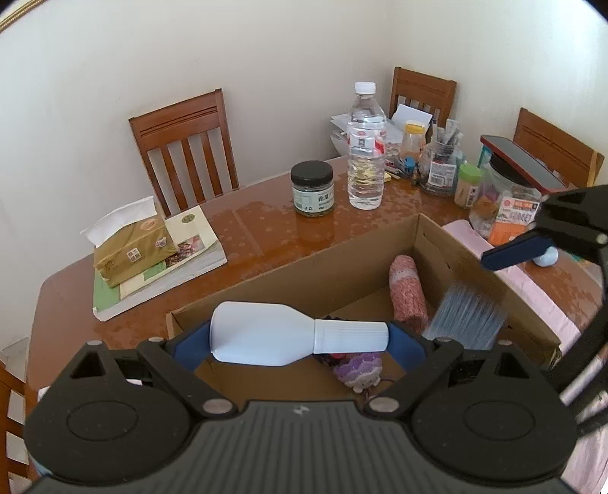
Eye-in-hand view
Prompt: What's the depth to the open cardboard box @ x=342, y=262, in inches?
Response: Its depth is about 11.4 inches.

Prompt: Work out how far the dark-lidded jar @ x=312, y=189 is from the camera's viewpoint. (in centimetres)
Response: Somewhere near 44.7 centimetres.

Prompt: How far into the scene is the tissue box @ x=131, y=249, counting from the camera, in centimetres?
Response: Estimated at 36.2 centimetres.

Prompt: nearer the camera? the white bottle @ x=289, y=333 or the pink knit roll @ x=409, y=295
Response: The closer one is the white bottle.

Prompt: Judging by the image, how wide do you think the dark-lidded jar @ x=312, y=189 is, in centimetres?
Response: Roughly 6.9 centimetres.

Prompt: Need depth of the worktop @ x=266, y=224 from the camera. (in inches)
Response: Looks like 19.1 inches.

